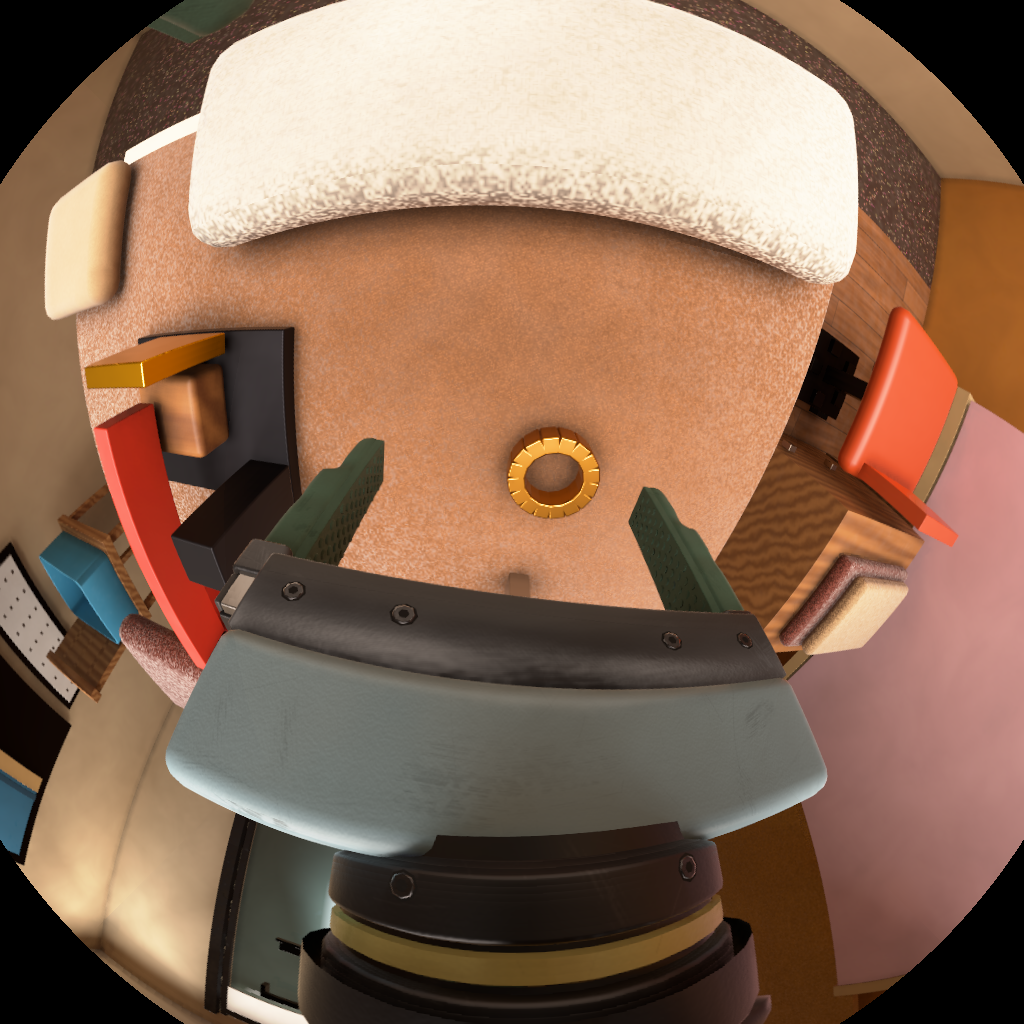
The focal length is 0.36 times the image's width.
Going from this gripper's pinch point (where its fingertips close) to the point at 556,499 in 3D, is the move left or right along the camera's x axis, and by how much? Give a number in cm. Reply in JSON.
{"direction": "right", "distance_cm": 4.0}

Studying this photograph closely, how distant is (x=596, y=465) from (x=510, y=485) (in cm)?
7.7

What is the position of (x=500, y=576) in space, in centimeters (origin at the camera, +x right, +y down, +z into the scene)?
(-1.3, 7.4, 41.4)

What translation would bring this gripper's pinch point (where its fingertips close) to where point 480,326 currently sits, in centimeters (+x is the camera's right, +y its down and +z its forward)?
(-2.6, -13.5, 11.4)

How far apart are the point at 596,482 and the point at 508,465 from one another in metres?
0.079

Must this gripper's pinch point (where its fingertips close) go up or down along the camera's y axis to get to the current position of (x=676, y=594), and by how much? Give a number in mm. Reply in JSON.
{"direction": "down", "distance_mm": 40}

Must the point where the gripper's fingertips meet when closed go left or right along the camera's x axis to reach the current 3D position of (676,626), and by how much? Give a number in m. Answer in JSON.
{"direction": "right", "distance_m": 0.033}

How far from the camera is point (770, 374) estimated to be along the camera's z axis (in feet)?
0.911

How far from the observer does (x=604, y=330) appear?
0.876 feet

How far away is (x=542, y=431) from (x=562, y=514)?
0.079 meters

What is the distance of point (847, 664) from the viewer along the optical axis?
88.3 cm

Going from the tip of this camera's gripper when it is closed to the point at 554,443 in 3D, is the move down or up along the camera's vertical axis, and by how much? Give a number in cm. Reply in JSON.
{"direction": "up", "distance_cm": 4.4}

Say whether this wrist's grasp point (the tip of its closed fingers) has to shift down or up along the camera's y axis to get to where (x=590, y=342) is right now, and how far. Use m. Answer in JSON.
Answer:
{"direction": "up", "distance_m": 0.126}

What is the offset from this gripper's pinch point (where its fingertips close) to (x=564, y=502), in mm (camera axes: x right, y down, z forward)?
(46, 4, 177)

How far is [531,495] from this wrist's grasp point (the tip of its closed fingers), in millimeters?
176

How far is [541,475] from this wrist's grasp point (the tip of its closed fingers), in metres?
0.193

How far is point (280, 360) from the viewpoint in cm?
25.2

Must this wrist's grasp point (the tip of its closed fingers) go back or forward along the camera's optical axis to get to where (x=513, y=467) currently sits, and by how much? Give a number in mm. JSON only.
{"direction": "forward", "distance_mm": 156}

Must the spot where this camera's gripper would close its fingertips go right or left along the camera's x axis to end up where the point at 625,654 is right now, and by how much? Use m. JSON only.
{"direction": "right", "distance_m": 0.019}

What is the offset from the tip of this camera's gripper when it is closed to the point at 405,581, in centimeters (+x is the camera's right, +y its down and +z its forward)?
(-2.1, 2.5, -8.8)
